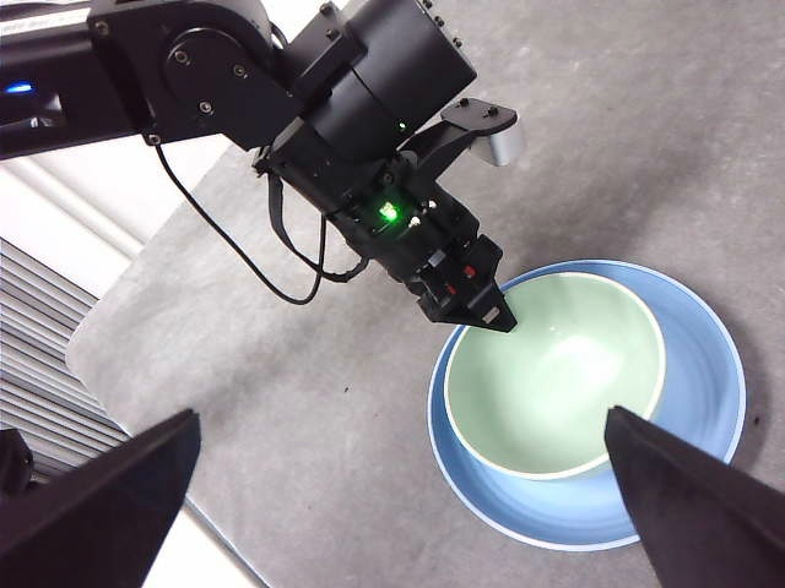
As far as I can tell, the green bowl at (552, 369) is 38.5 cm from the camera.
As far as I can tell, the blue plate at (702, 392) is 34.0 cm from the camera.
Horizontally, the green bowl is offset from the gripper to the right.
For alignment with the blue plate, the direction of travel is right.
